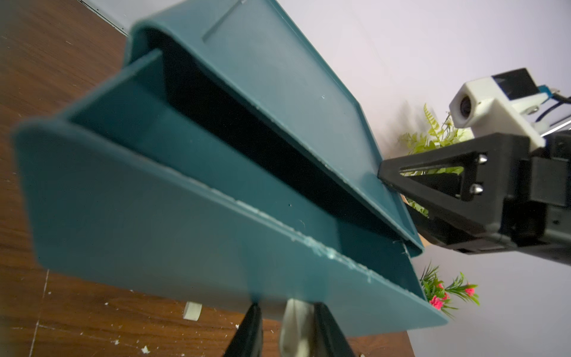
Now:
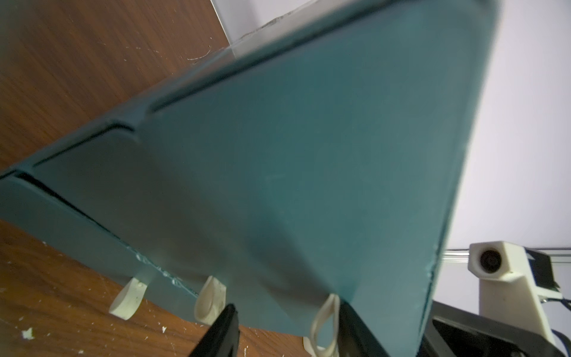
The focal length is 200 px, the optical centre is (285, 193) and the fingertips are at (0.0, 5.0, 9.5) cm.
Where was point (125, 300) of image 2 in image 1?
[190, 307]
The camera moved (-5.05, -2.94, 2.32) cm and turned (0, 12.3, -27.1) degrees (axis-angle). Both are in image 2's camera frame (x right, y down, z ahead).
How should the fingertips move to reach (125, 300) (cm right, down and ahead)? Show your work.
Same point in image 1: (190, 307)
Lens distortion: small
Corrected for the turn = (190, 307) rotated by (0, -12.3, 27.1) degrees = (80, 250)
Shift in y = 250 - 300 = -50 px
Pixels from centre = 250 - 193 = 57 px
Depth = (focal length × move down - pixels from centre × move ahead) / shift = (200 × (-2.94) - 57 × 2.32) / (-50) = (-588 - 132.24) / (-50) = -720.24 / (-50) = 14.4 cm
Right of the camera ≈ -11.5 cm
Down from the camera ≈ 7.1 cm
From the fingertips = (right, down, depth) - fingertips = (-11.5, 7.1, 14.4) - (0.0, 5.0, 9.5) = (-11.5, 2.1, 4.9) cm
Is that point where the fingertips would close? no
